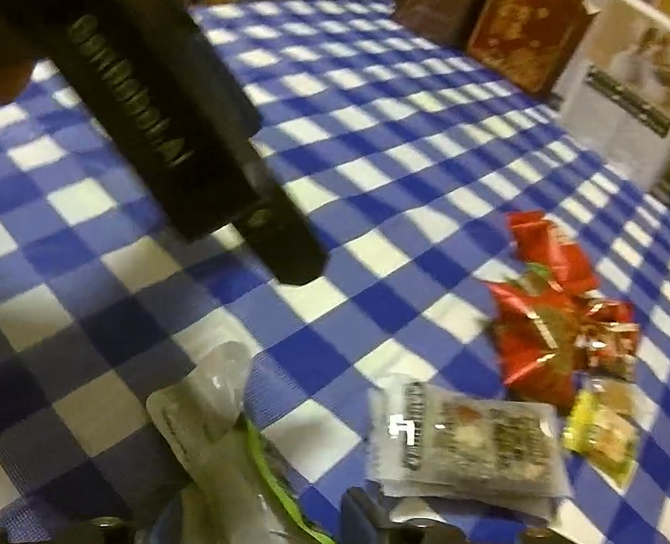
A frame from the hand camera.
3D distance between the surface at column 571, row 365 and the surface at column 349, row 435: 117 mm
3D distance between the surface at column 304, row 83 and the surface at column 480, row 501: 351 mm
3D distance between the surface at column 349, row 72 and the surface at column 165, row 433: 396 mm
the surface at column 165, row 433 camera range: 174 mm
